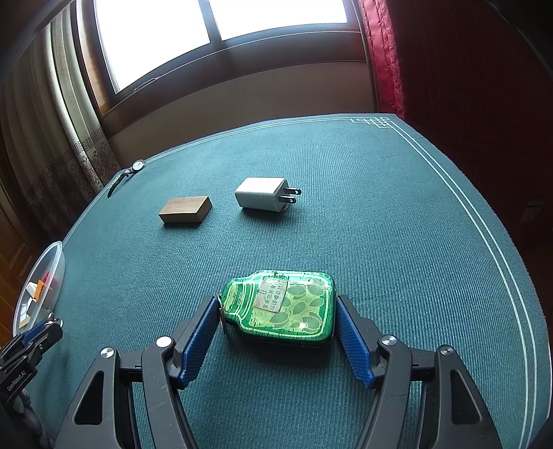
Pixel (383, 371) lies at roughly 2.4 inches from the camera.
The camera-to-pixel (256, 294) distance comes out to 4.5 inches.
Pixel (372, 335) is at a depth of 3.1 inches.
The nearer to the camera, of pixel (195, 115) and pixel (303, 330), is pixel (303, 330).
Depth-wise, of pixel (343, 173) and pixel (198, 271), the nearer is pixel (198, 271).
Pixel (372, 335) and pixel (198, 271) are 5.3 inches apart.
